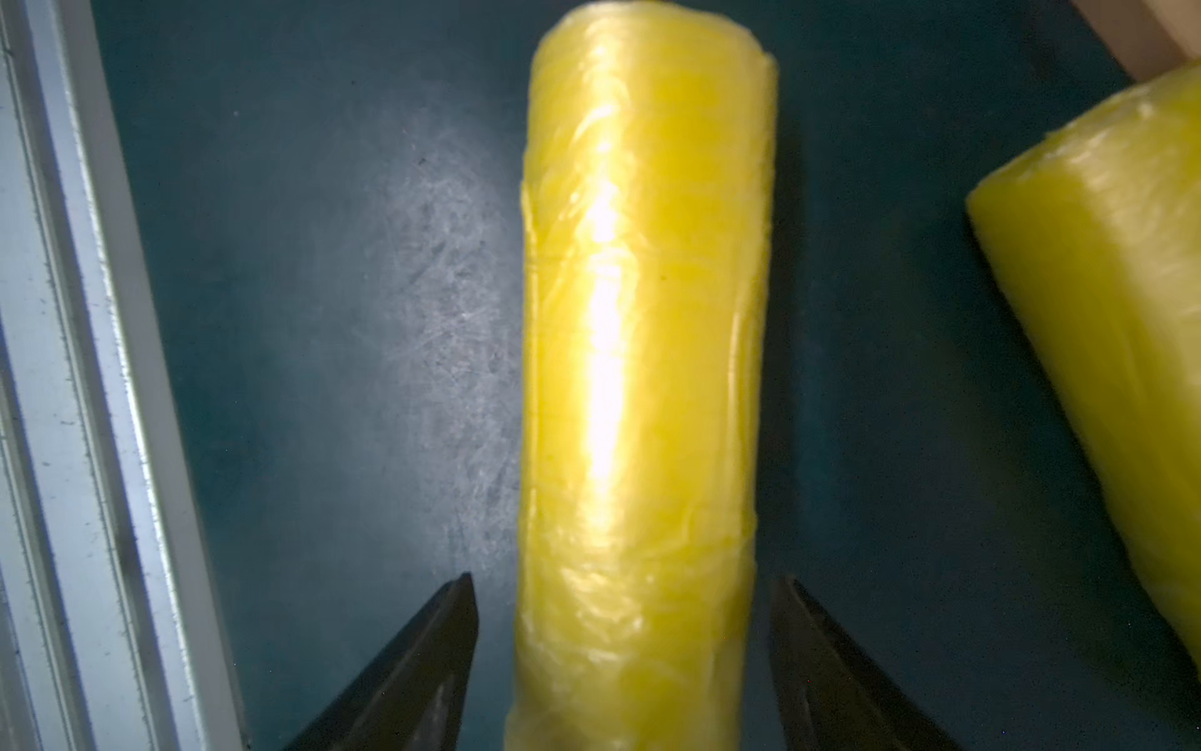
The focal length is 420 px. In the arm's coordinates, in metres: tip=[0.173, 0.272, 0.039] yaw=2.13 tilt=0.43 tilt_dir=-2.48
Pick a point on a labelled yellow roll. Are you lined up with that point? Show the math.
Labelled yellow roll: at (1086, 214)
Spot straight below the gripper: (613, 608)
Offset right in the picture ≈ 0.097 m
Offset up in the picture ≈ 0.081 m
Picture right, in the arm's axes = (cos(yaw), sin(yaw)) = (cos(2.13), sin(2.13)) = (-0.531, 0.848)
Picture up, in the arm's axes = (-sin(yaw), cos(yaw)) = (-0.848, -0.531)
Move = offset right · picture right + offset up · picture up = 0.097 · (-0.531, 0.848) + 0.081 · (-0.848, -0.531) = (-0.120, 0.039) m
Target = tip + move = (0.173, 0.272) + (-0.120, 0.039) = (0.053, 0.311) m
Length of the move = √((-0.120)² + 0.039²) = 0.126 m
Lined up (within 0.02 m)? 0.126 ≥ 0.02, so no
